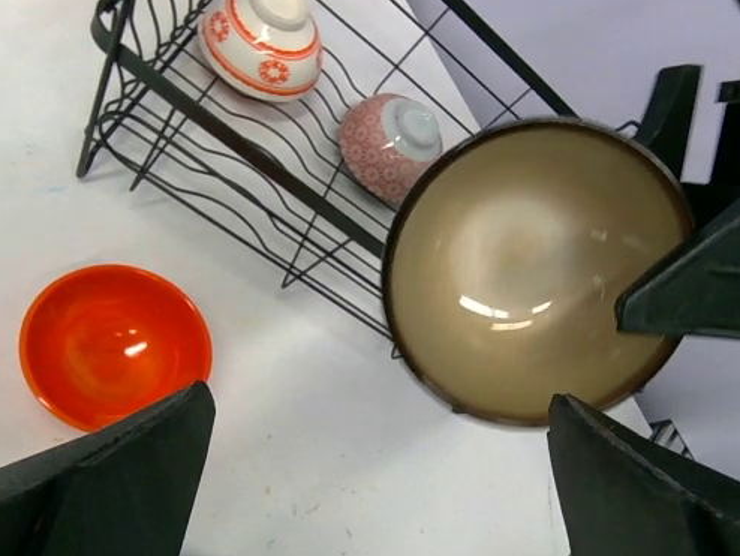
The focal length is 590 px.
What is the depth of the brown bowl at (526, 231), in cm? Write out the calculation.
Physical span ≈ 11.5 cm
Edge pixels: (514, 423), (554, 118)
Span in the image = sqrt((554 - 514)^2 + (423 - 118)^2) = 308 px
Distance from the camera = focal length * physical span / span in the image = 590 * 11.5 / 308 = 22.0 cm
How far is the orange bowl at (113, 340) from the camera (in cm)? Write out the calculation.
Physical span ≈ 10.9 cm
Edge pixels: (25, 378), (191, 301)
Span in the image = sqrt((191 - 25)^2 + (378 - 301)^2) = 183 px
Distance from the camera = focal length * physical span / span in the image = 590 * 10.9 / 183 = 35.1 cm
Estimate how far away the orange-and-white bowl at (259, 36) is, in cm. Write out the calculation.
Physical span ≈ 9.9 cm
Edge pixels: (206, 56), (316, 29)
Span in the image = sqrt((316 - 206)^2 + (56 - 29)^2) = 113 px
Distance from the camera = focal length * physical span / span in the image = 590 * 9.9 / 113 = 51.7 cm
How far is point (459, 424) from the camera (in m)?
0.585
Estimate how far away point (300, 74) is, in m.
0.519
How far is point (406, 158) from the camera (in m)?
0.555
